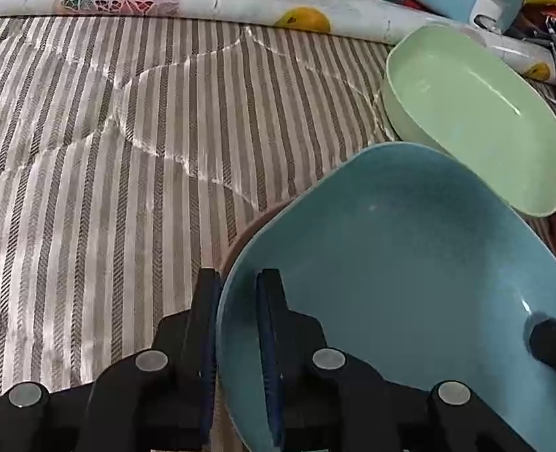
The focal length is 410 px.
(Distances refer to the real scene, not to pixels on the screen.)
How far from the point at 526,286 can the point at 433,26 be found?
8.00 inches

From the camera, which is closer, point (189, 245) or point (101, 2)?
point (189, 245)

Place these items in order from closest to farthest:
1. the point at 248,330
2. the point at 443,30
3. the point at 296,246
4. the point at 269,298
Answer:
the point at 269,298
the point at 248,330
the point at 296,246
the point at 443,30

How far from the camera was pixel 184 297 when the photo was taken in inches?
6.31

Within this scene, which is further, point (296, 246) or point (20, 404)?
point (296, 246)

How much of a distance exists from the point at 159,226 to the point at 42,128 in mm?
81

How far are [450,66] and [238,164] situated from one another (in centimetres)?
19.9

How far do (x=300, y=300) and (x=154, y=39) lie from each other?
18.1 centimetres

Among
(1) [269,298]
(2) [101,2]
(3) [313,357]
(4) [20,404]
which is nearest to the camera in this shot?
(4) [20,404]

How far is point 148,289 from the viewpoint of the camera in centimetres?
15.7

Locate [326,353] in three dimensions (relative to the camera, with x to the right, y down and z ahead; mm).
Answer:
(11, 27, 85)

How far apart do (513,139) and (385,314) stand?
0.208 metres

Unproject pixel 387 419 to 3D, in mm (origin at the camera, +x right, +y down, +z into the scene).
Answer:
(20, 36, 67)

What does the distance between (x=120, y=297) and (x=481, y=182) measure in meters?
0.159

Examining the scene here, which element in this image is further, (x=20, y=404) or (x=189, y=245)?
(x=189, y=245)

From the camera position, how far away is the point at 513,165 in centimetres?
25.9

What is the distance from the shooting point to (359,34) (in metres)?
0.264

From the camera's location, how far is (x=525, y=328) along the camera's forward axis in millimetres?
156

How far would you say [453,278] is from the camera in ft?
0.543

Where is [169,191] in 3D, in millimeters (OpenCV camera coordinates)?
(-49, -15, 180)

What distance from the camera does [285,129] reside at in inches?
8.46

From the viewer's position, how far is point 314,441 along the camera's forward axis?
0.236 ft

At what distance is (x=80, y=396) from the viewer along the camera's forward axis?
2.78 inches
